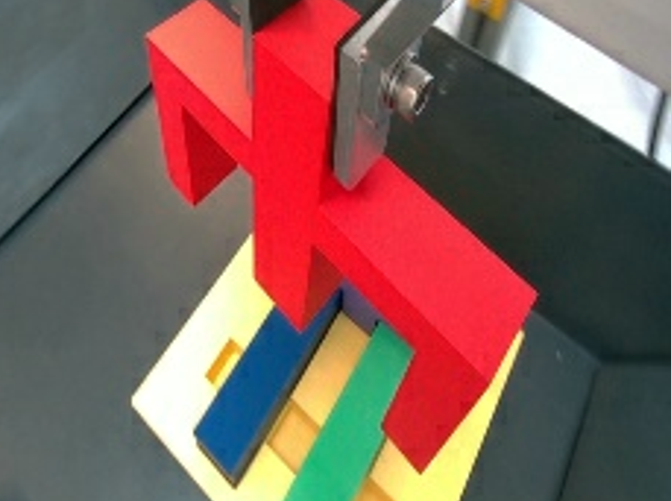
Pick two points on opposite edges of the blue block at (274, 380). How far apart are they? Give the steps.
True span ≈ 4.2 cm
Opposite edges: (242, 361), (292, 391)
Apparent span = sqrt((292 - 242)^2 + (391 - 361)^2) = 58 px
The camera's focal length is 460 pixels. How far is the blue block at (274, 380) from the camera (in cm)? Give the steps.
Depth = focal length * true span / apparent span = 460 * 4.2 / 58 = 33.3 cm
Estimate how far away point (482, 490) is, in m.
0.379
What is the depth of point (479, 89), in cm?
38.7
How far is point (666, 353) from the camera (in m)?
0.382
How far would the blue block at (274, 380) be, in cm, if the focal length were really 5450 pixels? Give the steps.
Depth = focal length * true span / apparent span = 5450 * 4.2 / 58 = 394.7 cm
